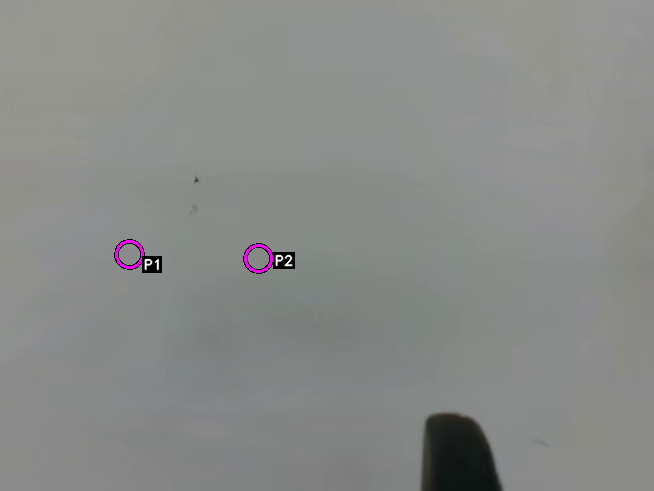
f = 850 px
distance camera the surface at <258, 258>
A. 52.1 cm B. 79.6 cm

A. 52.1 cm

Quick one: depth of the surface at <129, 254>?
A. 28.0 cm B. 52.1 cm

B. 52.1 cm

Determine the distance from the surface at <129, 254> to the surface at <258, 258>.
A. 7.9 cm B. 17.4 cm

A. 7.9 cm

